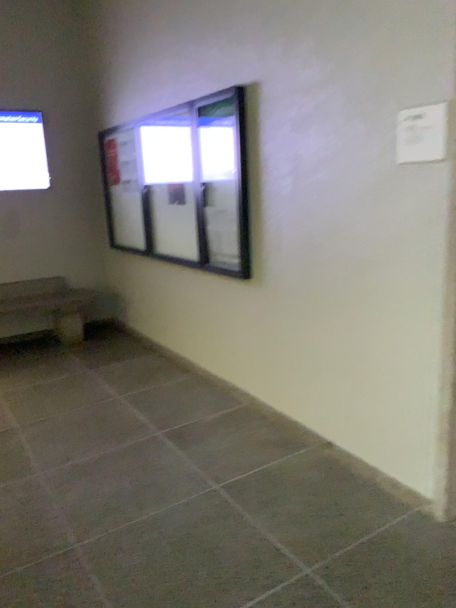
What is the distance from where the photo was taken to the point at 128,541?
212 cm

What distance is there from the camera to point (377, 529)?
2109mm

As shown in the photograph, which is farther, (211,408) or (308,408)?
(211,408)

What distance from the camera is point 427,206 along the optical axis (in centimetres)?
200

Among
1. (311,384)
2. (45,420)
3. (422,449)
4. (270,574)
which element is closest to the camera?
(270,574)

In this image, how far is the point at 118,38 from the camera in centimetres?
438

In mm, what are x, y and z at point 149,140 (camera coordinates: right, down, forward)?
(-627, -1273, 4086)

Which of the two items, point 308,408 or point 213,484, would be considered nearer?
point 213,484

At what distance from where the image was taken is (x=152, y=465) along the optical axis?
8.79ft

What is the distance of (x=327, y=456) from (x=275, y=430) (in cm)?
40

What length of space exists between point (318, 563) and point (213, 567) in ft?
1.32

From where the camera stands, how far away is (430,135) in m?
1.93

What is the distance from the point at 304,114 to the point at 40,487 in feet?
7.51

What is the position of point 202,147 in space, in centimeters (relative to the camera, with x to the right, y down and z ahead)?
(-17, -101, 338)

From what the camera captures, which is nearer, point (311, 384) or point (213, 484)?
point (213, 484)

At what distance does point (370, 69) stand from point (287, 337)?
1.47 m

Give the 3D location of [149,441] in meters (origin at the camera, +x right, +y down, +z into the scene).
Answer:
(-0.45, 0.84, 2.93)

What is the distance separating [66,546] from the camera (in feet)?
6.92

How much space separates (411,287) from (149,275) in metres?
2.85

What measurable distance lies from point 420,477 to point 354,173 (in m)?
1.39

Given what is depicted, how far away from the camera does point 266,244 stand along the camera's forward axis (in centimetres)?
299

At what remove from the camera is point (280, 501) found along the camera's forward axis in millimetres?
2330

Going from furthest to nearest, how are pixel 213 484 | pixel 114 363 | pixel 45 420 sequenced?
1. pixel 114 363
2. pixel 45 420
3. pixel 213 484
